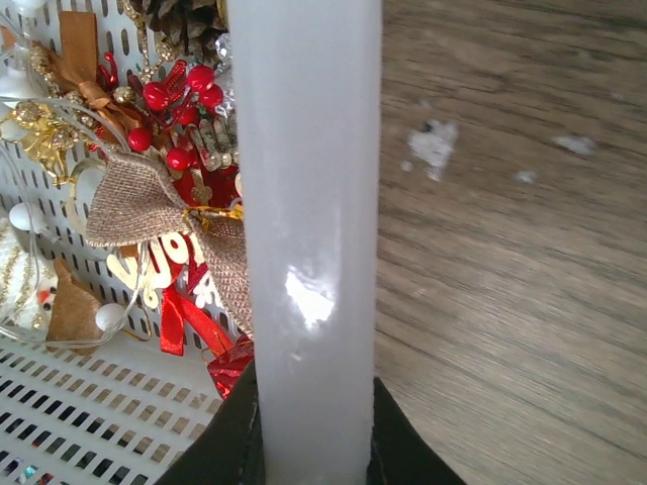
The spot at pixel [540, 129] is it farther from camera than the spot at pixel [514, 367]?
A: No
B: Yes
A

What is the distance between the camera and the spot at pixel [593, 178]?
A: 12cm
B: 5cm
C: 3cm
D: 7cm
A

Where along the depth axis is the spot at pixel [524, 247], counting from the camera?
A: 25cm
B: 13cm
B

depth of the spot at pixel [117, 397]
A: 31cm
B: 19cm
B

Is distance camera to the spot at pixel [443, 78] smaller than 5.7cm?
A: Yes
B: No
B

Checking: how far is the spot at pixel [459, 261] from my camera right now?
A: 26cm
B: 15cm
B

